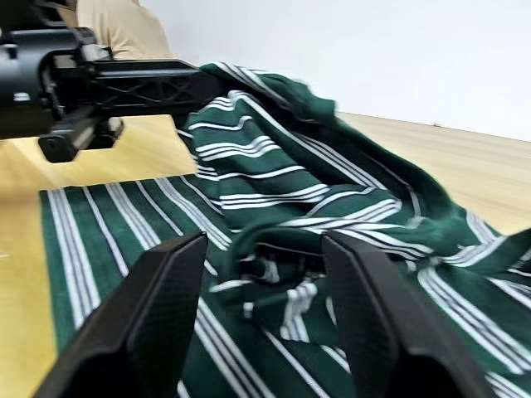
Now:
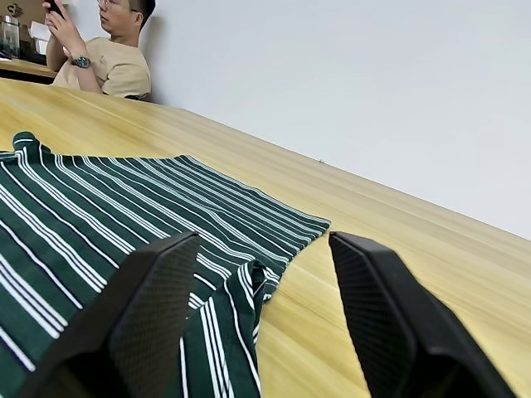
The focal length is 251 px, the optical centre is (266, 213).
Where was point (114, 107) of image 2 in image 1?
hidden
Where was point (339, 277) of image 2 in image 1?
on the gripper
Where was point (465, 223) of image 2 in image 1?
out of view
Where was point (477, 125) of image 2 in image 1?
out of view
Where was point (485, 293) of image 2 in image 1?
out of view
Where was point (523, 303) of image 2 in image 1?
out of view
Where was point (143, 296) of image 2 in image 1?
on the gripper
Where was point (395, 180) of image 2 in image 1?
out of view
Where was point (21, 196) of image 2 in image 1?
hidden
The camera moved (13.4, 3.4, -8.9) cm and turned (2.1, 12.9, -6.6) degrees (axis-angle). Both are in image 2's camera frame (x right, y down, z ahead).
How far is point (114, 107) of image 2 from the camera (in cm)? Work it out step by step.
Match in image 1: hidden, so can't triangulate
Depth by eye ≈ 69.8 cm
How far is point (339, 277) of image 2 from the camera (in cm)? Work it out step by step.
Match in image 1: it moves with the camera, so can't triangulate
Depth by eye ≈ 9.3 cm
